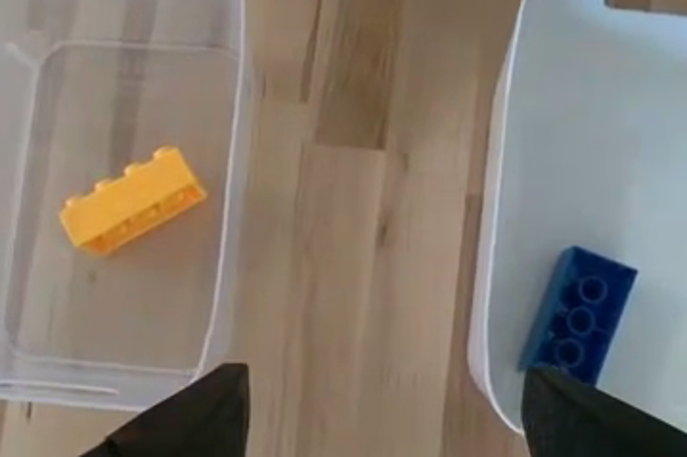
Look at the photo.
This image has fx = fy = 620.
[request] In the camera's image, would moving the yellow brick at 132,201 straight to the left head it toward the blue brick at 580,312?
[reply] No
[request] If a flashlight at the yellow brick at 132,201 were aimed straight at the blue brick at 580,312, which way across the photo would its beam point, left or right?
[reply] Right
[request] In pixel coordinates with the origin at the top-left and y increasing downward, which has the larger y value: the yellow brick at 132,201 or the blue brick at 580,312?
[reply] The blue brick
